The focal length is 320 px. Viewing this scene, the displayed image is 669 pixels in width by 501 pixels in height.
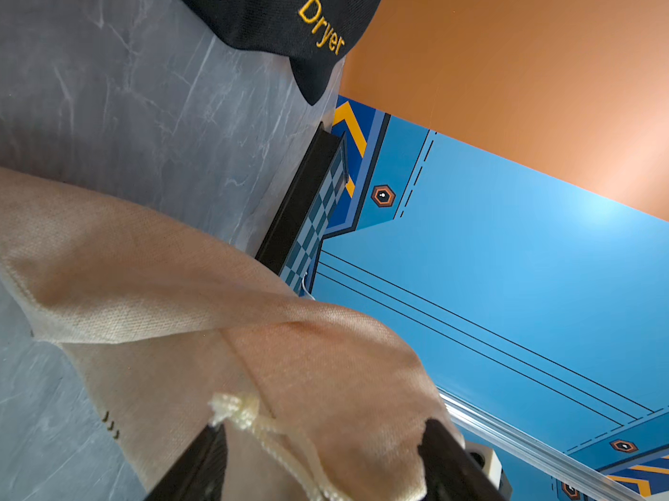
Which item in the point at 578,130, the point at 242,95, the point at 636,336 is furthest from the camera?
the point at 636,336

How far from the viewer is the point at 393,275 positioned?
0.705 metres

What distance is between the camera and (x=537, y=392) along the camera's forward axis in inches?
28.67

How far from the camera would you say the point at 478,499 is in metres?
0.071

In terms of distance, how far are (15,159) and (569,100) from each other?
21.25 inches

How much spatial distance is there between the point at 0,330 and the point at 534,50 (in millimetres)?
552

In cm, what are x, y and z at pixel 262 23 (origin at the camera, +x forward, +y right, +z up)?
(19.2, -4.3, 12.6)

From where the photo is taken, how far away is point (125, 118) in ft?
0.571

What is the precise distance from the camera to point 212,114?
0.237 m

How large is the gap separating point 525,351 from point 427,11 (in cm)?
62.1

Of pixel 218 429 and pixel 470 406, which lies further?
pixel 470 406

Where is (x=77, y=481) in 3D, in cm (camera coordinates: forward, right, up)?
(25.4, -21.2, -17.9)

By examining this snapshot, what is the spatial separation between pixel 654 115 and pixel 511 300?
1.092ft

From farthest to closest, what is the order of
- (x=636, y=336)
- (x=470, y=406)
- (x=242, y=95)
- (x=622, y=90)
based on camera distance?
(x=470, y=406) > (x=636, y=336) > (x=622, y=90) > (x=242, y=95)

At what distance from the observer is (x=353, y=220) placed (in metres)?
0.663

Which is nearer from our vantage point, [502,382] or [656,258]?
[656,258]

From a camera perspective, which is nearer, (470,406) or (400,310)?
(400,310)

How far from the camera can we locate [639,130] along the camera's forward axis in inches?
16.08

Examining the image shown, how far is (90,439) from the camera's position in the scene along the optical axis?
0.250 meters

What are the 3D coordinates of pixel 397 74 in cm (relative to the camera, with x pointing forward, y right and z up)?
(47.9, 9.2, 24.3)

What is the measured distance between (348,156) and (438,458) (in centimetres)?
54.3

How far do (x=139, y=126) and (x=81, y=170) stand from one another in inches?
1.58

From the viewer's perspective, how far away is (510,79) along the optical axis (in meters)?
0.431
